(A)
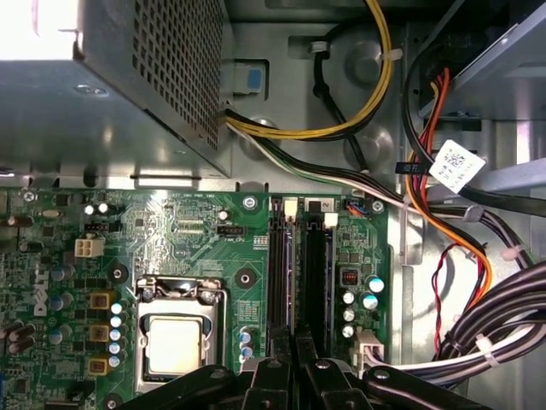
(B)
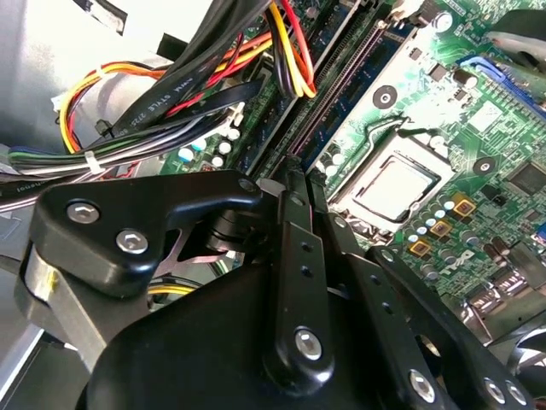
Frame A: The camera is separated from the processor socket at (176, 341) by 7 inches.
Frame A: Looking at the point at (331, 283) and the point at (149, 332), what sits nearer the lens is the point at (331, 283).
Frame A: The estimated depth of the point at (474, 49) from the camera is 5 inches.
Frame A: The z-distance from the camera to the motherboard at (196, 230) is 8 inches.
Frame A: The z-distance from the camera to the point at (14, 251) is 8 inches.
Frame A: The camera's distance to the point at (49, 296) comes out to 8 inches.
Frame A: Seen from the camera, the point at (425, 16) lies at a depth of 8 inches.
